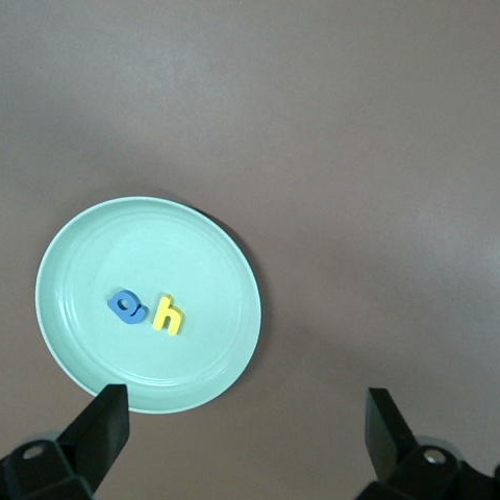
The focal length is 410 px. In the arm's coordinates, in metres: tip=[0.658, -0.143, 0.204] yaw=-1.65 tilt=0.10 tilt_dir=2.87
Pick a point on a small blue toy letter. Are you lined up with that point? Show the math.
Small blue toy letter: at (125, 304)
Where the gripper would land: (266, 280)
Offset right in the picture ~ -0.131 m
Offset up in the picture ~ -0.021 m
Picture right, in the arm's axes = (cos(yaw), sin(yaw)) = (cos(-1.65), sin(-1.65)) = (-0.079, -0.997)
Picture up, in the arm's axes = (-sin(yaw), cos(yaw)) = (0.997, -0.079)
Move = offset right * picture right + offset up * picture up = -0.131 * (-0.079, -0.997) + (-0.021) * (0.997, -0.079) = (-0.011, 0.132) m
Goal = tip + move = (0.658, -0.143) + (-0.011, 0.132) = (0.647, -0.011) m
Length of the move = sqrt((-0.011)**2 + 0.132**2) = 0.132 m
Lined up (within 0.02 m)? 0.132 >= 0.02, so no
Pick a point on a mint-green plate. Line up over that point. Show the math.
Mint-green plate: at (152, 247)
Where the gripper would land: (266, 280)
Offset right in the picture ~ -0.101 m
Offset up in the picture ~ 0.032 m
Picture right, in the arm's axes = (cos(yaw), sin(yaw)) = (cos(-1.65), sin(-1.65)) = (-0.079, -0.997)
Picture up, in the arm's axes = (-sin(yaw), cos(yaw)) = (0.997, -0.079)
Move = offset right * picture right + offset up * picture up = -0.101 * (-0.079, -0.997) + 0.032 * (0.997, -0.079) = (0.040, 0.098) m
Goal = tip + move = (0.658, -0.143) + (0.040, 0.098) = (0.698, -0.045) m
Length of the move = sqrt(0.040**2 + 0.098**2) = 0.106 m
Lined up before moving (within 0.02 m)? 0.106 >= 0.02, so no
